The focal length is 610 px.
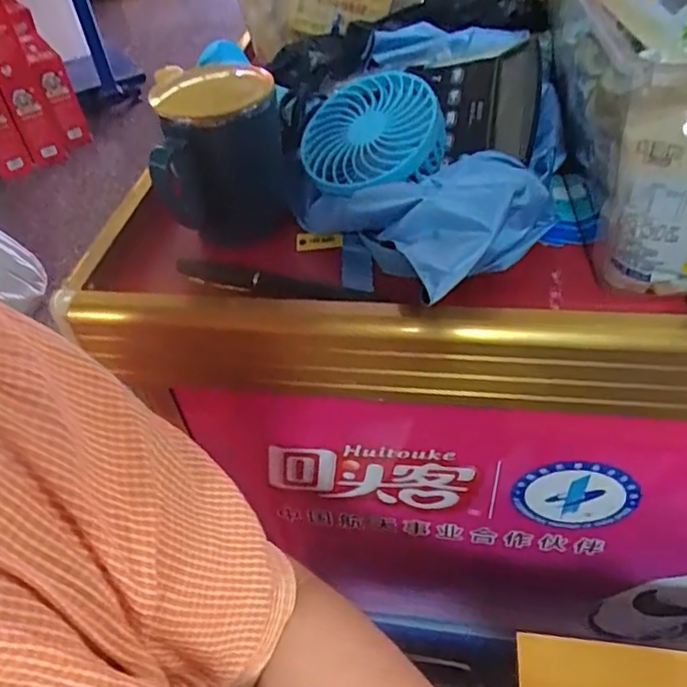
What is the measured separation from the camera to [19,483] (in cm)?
21.7

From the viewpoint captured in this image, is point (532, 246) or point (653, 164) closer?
point (653, 164)

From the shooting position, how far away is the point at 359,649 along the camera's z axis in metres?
0.305

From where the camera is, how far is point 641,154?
312 mm

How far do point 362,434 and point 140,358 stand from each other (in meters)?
0.159

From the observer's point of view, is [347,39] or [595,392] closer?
[595,392]

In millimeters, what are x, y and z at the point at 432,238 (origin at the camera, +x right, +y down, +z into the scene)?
(51, -60, 350)

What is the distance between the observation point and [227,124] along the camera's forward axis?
1.245 feet

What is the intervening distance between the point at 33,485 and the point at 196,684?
0.460ft

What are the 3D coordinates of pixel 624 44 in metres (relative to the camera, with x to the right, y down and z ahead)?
(0.167, -0.178, 0.362)

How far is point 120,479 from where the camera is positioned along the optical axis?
0.836 ft

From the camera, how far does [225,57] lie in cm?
45.5

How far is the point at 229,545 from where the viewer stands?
303 mm

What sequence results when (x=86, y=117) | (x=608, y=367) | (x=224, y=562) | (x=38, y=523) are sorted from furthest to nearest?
(x=86, y=117) > (x=608, y=367) > (x=224, y=562) > (x=38, y=523)

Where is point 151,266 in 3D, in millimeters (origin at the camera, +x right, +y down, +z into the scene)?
(-135, -54, 428)

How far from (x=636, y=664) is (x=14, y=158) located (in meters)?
1.837

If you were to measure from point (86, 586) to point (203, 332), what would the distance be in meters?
0.170

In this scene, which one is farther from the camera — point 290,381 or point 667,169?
point 290,381

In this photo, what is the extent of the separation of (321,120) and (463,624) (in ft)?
1.716

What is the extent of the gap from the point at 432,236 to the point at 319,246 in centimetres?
10.4

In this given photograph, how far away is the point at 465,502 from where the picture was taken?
0.480 m

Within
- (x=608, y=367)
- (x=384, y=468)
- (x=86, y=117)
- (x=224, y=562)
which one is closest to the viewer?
(x=224, y=562)

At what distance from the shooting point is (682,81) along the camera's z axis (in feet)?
0.897
